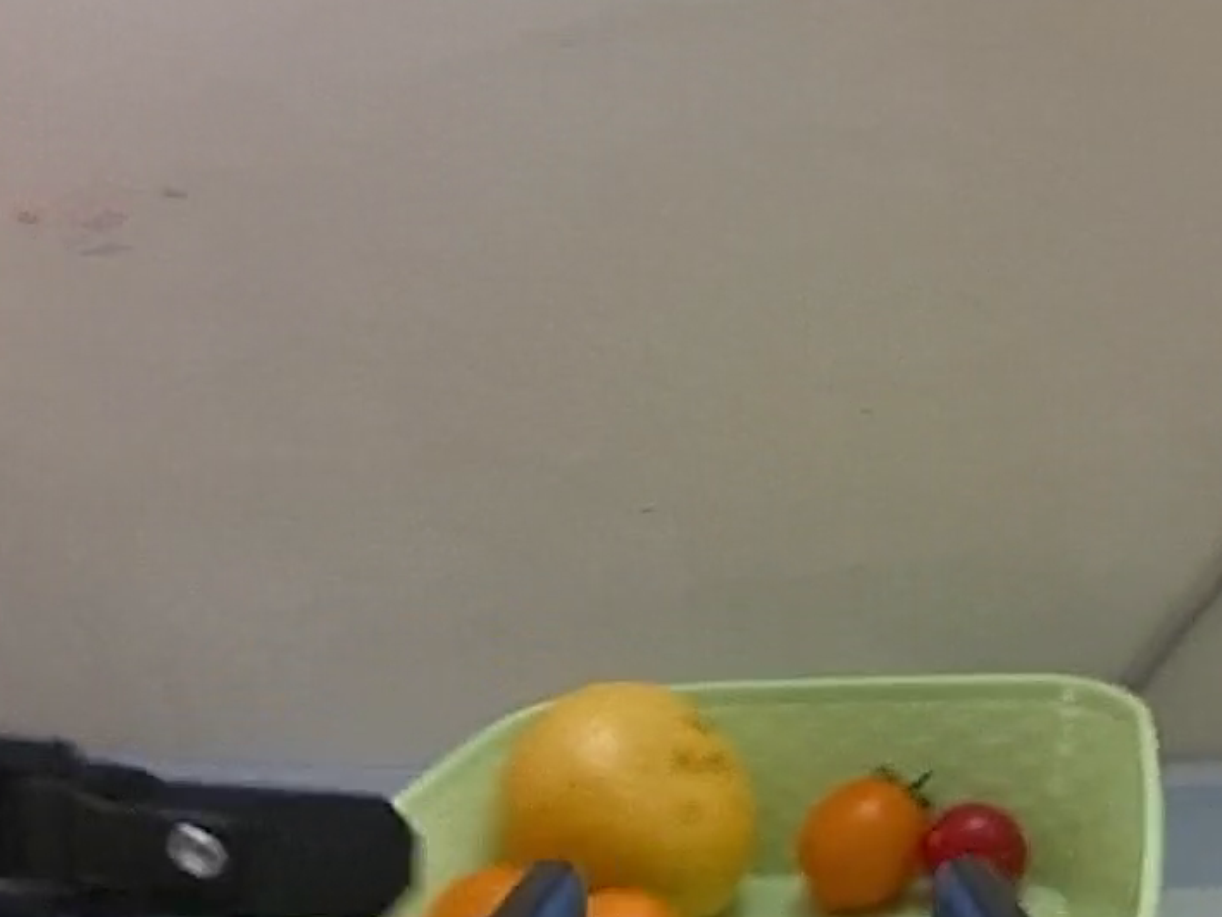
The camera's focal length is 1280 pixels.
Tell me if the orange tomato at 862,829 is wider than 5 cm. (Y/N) N
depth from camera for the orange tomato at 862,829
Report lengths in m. 0.31 m
